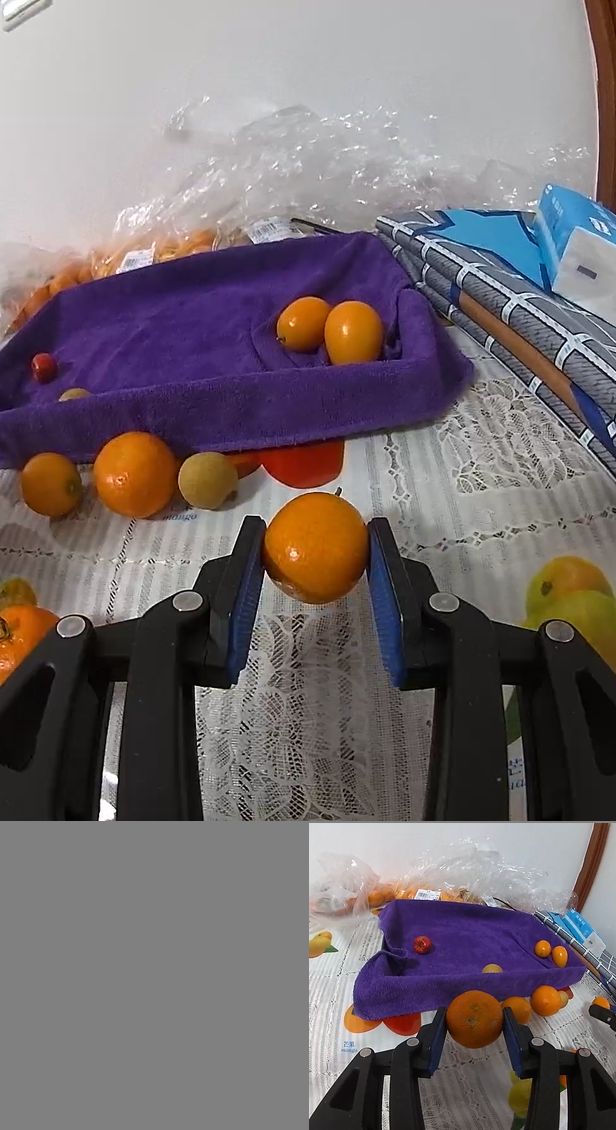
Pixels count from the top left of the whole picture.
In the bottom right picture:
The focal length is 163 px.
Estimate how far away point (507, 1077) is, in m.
0.122
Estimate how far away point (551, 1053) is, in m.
0.066
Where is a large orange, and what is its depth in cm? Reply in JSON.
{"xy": [474, 1019], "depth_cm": 9.9}
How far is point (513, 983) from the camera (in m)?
0.179
